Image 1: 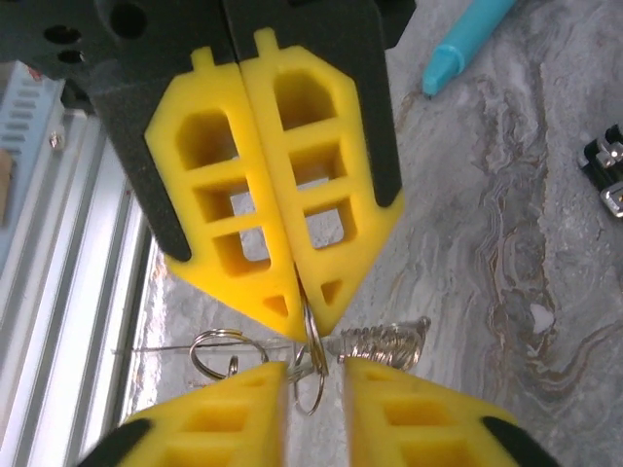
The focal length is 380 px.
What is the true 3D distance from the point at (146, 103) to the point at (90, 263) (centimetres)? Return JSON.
{"estimate_cm": 24.7}
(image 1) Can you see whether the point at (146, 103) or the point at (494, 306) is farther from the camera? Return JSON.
{"estimate": "point at (494, 306)"}
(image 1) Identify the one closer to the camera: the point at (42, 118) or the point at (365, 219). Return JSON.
{"estimate": "point at (365, 219)"}
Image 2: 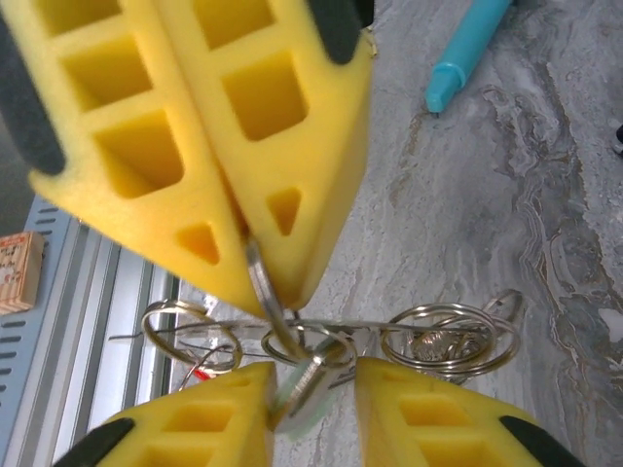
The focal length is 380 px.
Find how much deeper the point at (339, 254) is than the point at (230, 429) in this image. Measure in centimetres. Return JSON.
{"estimate_cm": 22.0}
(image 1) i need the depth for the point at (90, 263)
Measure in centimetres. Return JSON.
{"estimate_cm": 27.3}
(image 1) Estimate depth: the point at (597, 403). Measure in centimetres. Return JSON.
{"estimate_cm": 26.6}
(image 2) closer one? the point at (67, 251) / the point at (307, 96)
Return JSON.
{"estimate": "point at (307, 96)"}
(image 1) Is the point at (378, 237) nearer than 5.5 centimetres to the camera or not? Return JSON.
{"estimate": false}
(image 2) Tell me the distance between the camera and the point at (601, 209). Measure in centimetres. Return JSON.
{"estimate_cm": 28.1}
